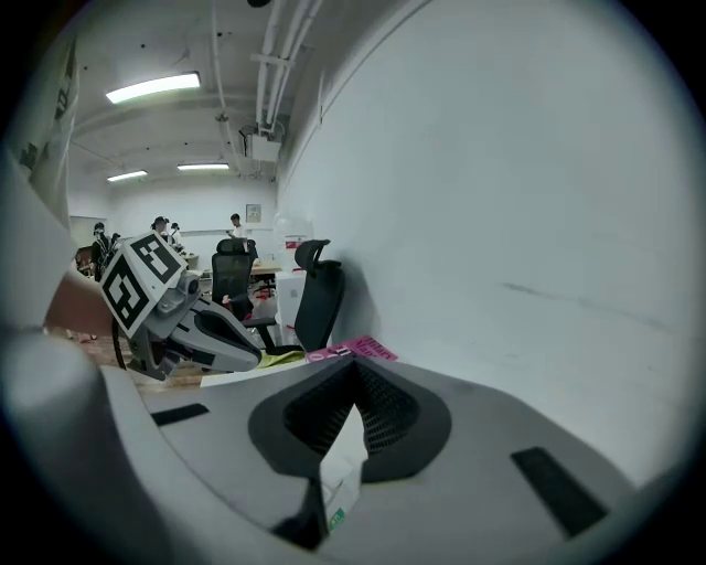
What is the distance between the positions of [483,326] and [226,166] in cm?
526.0

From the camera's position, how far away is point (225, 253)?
1.56 m

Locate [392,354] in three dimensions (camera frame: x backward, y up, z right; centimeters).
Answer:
(-50.2, -24.6, 11.8)

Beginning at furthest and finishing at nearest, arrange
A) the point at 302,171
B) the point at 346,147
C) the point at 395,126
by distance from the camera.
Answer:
the point at 302,171 → the point at 346,147 → the point at 395,126

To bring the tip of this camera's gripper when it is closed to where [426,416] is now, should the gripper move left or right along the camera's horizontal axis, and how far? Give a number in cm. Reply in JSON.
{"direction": "right", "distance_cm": 3.1}

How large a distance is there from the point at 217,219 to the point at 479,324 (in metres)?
6.11

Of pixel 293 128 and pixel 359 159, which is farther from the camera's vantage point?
pixel 293 128

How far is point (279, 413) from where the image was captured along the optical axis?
45 mm

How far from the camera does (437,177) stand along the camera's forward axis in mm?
365

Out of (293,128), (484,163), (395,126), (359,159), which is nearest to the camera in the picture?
(484,163)

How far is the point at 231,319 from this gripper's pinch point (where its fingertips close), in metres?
0.18

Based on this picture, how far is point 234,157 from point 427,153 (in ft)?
16.98

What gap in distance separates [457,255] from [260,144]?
3615 mm

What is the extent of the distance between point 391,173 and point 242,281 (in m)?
1.75

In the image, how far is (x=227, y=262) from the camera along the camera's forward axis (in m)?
1.56

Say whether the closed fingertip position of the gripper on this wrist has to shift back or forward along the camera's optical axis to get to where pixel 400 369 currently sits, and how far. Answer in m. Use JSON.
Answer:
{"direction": "back", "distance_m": 0.022}

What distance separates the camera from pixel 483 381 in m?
0.28

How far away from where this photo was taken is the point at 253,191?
4.43 metres

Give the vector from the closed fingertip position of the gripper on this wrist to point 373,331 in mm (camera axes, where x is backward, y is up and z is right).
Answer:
(-564, -168, 82)

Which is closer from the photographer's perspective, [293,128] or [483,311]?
[483,311]

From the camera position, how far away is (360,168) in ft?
2.21

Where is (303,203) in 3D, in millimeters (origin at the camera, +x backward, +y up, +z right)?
(-1606, 777, -533)

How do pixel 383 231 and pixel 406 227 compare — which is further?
pixel 383 231

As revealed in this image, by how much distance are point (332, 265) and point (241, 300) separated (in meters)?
1.11

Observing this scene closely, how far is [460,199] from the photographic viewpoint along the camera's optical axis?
323 millimetres

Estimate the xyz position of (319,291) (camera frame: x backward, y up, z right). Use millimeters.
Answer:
(-805, -66, -177)

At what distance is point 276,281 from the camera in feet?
4.28
